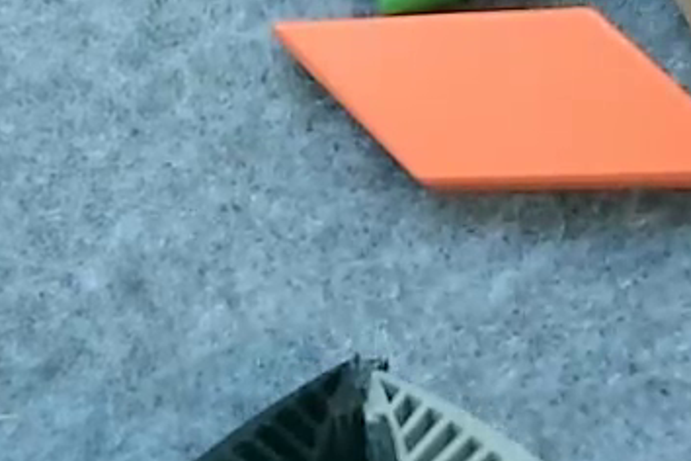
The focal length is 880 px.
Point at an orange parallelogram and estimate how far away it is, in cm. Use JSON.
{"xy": [535, 98], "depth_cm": 12.4}
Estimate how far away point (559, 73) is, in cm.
12.3
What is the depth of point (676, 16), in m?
0.132
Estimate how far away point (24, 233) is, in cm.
15.0
